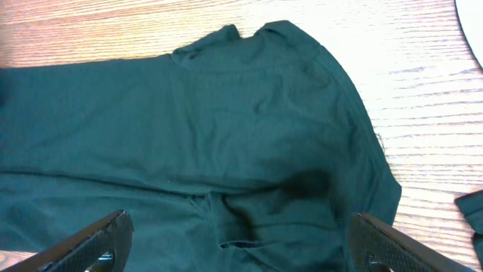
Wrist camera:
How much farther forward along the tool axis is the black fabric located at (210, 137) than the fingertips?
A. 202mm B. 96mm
A.
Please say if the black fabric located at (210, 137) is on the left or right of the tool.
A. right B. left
B.
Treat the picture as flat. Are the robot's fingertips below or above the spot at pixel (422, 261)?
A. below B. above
B.
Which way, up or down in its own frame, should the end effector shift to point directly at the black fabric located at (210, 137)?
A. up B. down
B.
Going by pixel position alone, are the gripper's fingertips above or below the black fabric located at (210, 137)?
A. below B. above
A.
